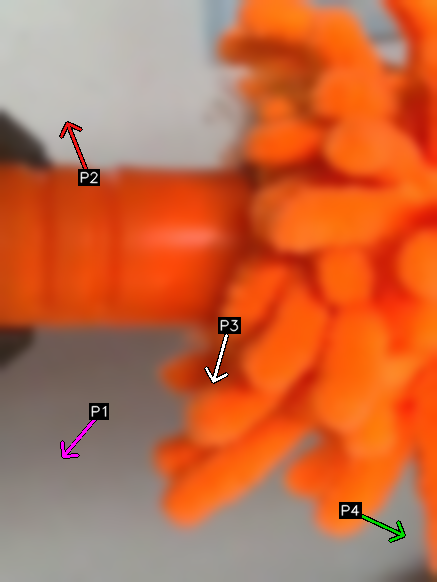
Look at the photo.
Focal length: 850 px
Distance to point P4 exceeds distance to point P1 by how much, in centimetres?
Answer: 8.7cm
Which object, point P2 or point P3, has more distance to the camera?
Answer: point P2
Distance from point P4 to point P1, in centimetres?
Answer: 19.6cm
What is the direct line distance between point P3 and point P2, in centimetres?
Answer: 22.2cm
